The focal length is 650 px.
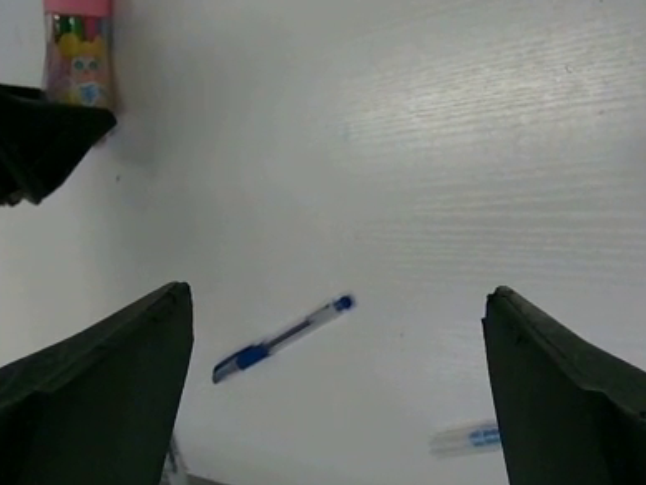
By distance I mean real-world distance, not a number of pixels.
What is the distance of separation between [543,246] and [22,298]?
20.67 inches

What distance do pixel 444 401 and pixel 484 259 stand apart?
3.64 inches

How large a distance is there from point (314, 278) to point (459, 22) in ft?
0.589

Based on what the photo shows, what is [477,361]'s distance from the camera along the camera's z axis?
35.7 cm

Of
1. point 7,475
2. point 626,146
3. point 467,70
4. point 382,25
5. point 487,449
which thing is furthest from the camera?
point 487,449

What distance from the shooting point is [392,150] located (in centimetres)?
35.4

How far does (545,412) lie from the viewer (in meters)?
0.098

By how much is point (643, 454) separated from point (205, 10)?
1.313 feet

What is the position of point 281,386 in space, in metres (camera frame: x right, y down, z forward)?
(-0.028, 0.099, 0.458)

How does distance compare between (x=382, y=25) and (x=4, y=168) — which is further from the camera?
(x=4, y=168)

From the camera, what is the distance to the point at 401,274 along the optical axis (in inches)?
14.68

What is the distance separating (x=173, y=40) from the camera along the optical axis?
0.435 m

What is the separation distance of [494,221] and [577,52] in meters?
0.092

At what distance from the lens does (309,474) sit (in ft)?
1.525

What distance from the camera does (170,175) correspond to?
472 mm

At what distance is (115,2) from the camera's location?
1.508 feet

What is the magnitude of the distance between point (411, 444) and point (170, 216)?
0.233 m

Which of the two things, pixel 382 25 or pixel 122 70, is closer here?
pixel 382 25

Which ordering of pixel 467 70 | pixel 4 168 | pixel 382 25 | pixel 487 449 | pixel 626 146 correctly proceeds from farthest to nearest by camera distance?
1. pixel 4 168
2. pixel 487 449
3. pixel 382 25
4. pixel 467 70
5. pixel 626 146

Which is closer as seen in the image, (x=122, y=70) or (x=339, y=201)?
(x=339, y=201)

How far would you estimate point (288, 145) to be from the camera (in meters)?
0.399

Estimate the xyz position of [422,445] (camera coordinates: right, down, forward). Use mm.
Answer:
(61, 123, 396)

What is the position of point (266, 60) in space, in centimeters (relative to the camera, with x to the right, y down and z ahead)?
(-3.4, -11.0, 39.1)
